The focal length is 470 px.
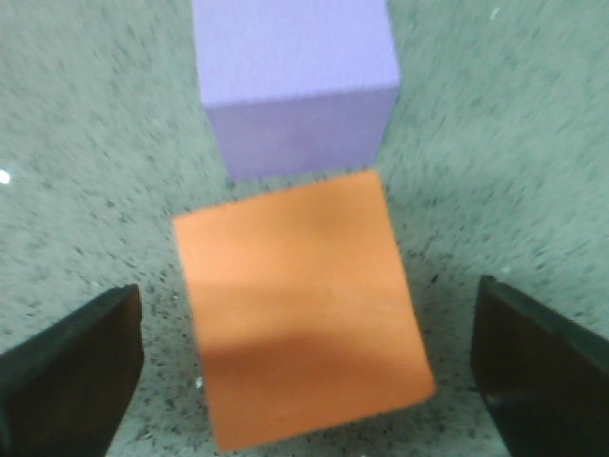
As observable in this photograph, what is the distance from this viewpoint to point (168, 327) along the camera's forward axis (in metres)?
0.176

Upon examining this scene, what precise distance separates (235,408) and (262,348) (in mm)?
15

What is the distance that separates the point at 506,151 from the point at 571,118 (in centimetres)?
3.4

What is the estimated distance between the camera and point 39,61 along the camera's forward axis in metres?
0.212

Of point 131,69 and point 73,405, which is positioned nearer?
point 73,405

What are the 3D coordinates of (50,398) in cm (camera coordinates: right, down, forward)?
(-3.7, 2.8, 6.8)

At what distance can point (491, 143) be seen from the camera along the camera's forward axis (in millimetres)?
201

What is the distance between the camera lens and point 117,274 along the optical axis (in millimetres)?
182

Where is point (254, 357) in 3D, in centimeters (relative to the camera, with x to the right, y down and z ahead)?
(-1.3, 3.8, 11.7)

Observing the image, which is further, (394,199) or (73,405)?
(394,199)

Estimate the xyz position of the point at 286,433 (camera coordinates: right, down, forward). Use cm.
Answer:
(-0.4, 5.4, 11.2)

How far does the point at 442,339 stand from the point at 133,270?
121mm

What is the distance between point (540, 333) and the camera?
0.078 metres

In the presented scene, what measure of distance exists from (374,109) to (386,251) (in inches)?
2.02

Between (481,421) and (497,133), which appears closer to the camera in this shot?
(481,421)

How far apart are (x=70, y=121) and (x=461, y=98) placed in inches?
6.70

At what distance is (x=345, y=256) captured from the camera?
0.126 metres

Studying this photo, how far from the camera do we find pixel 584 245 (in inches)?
7.38

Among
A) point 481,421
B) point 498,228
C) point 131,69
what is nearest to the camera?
point 481,421

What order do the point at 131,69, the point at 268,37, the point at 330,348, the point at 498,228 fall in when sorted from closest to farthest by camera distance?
the point at 330,348
the point at 268,37
the point at 498,228
the point at 131,69

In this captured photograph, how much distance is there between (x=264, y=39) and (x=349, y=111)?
35 millimetres

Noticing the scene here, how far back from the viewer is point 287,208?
0.131 m

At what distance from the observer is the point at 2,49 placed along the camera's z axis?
0.214 m
